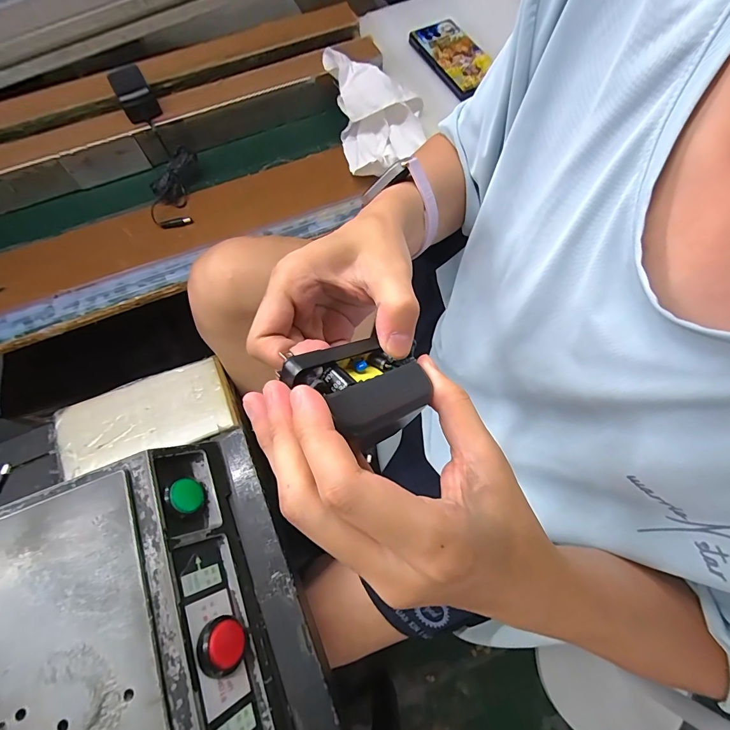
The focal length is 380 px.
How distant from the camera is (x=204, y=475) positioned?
427 mm

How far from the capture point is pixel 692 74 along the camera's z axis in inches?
6.52

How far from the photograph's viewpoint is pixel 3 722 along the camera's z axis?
28.8cm

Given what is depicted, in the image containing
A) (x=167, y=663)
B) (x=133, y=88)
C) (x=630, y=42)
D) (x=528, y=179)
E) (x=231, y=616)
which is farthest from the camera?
(x=133, y=88)

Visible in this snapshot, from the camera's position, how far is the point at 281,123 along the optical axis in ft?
1.777

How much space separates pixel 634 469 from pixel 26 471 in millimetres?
601

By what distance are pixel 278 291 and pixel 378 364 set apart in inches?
2.51

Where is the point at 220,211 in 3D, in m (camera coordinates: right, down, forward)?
(-0.184, -0.197, 0.489)

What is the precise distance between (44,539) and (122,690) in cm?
14.5

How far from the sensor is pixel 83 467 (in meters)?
0.434

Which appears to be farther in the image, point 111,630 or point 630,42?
point 111,630

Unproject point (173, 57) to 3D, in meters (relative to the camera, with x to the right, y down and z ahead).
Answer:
(-0.268, -0.430, 0.535)

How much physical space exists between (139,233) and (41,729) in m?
0.478

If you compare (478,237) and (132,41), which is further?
(132,41)

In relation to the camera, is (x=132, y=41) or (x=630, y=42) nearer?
(x=630, y=42)

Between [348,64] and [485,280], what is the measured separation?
1.166 ft

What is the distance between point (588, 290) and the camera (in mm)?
226

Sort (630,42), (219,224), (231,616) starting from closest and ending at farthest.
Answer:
(630,42), (231,616), (219,224)

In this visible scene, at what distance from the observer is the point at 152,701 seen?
29.5 centimetres

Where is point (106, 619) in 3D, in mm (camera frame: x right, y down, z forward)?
(-213, 210, 316)

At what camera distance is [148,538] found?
1.138 ft

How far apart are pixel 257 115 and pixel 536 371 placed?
0.495 meters

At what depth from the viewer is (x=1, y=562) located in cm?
33.3
